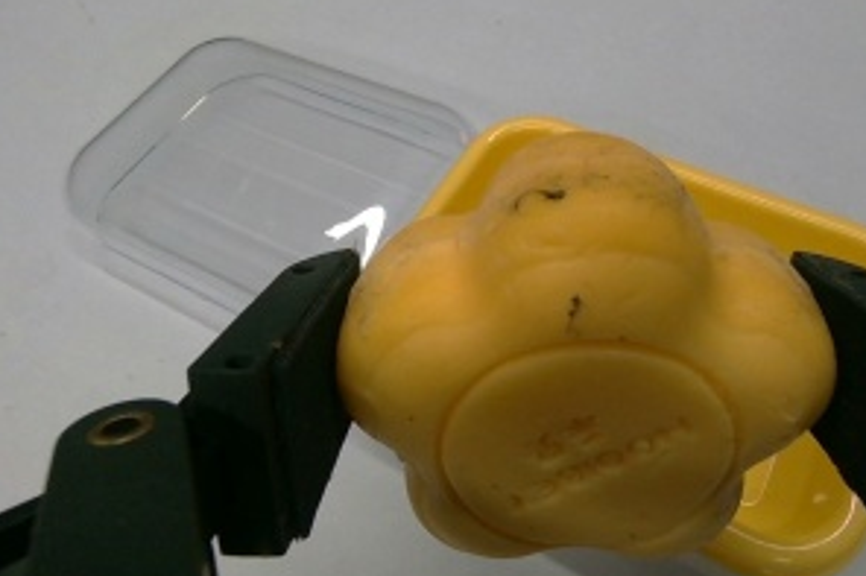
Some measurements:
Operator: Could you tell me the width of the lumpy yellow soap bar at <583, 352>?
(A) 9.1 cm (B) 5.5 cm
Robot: (B) 5.5 cm
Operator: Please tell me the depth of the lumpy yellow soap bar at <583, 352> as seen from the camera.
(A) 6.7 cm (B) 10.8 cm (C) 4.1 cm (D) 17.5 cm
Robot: (A) 6.7 cm
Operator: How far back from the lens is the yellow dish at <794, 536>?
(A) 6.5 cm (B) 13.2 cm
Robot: (B) 13.2 cm
